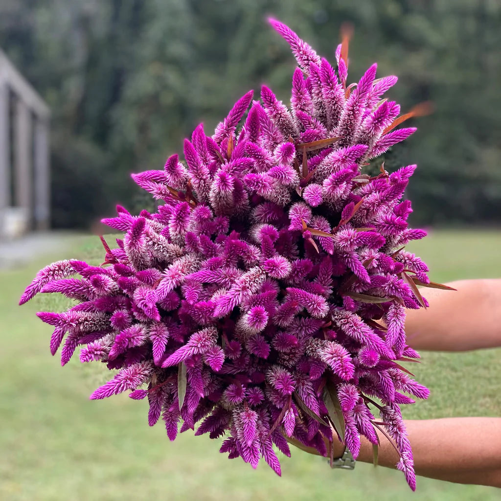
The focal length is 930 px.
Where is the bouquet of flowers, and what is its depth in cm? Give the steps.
Pixel: (262, 275)
Endpoints: (174, 437), (374, 65)
Size in pixels = sqrt((374 - 174)^2 + (437 - 65)^2) = 422 px
True size: about 49.3 cm
Distance from the camera = focal length * true size / size in pixels = 930 * 49.3 / 422 = 108.6 cm
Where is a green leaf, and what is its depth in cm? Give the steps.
Pixel: (334, 409)
Endpoints: (328, 382), (343, 443)
Size in pixels = sqrt((343 - 328)^2 + (443 - 382)^2) = 63 px
True size: about 7.3 cm
Distance from the camera = focal length * true size / size in pixels = 930 * 7.3 / 63 = 107.8 cm
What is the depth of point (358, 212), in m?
1.087
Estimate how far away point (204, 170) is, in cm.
109.5
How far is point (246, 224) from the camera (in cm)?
112.1
